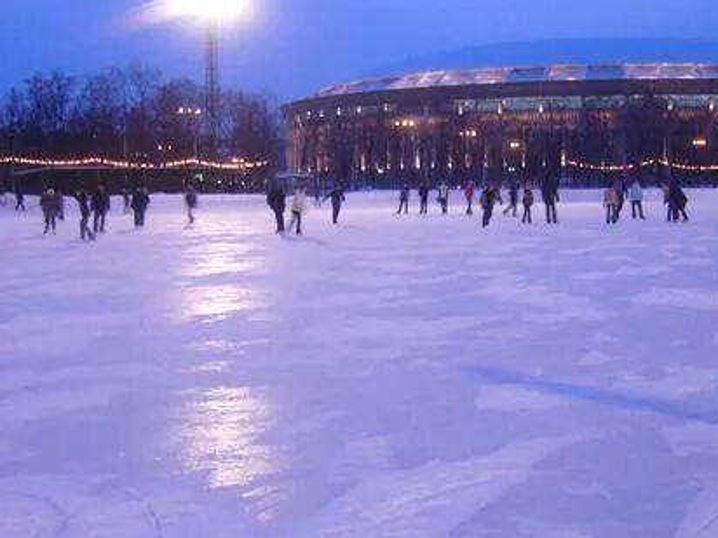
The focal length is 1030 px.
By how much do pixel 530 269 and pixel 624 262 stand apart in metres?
1.68

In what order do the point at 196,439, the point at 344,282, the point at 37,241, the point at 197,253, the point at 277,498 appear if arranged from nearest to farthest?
the point at 277,498 → the point at 196,439 → the point at 344,282 → the point at 197,253 → the point at 37,241

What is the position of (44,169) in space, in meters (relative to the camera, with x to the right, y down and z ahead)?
(-15.19, -4.78, 50.76)

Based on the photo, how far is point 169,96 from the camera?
7504 centimetres

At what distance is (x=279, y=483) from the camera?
4067 millimetres

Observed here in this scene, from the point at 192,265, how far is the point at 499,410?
1026 centimetres

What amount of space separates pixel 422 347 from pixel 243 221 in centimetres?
2542

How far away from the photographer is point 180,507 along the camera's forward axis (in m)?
3.78

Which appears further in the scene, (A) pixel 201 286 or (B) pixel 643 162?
(B) pixel 643 162

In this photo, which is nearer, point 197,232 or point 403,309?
point 403,309

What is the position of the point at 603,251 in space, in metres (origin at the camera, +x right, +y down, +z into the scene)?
(3.86, -0.28, 16.08)

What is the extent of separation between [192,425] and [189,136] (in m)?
72.1

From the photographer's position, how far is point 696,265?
44.1 ft

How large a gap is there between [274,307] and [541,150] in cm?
6907

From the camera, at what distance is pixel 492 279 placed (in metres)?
12.0

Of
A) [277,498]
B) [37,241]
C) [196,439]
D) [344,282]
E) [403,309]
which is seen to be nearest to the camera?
[277,498]

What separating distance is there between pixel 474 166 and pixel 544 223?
5225 centimetres

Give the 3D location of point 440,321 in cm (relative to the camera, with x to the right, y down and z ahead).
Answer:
(68, 44, 858)

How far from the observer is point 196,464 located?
4.37 metres

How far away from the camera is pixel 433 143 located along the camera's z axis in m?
79.1

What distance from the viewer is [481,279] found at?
12.0m

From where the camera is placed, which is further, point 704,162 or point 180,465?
point 704,162

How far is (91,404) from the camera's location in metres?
5.62
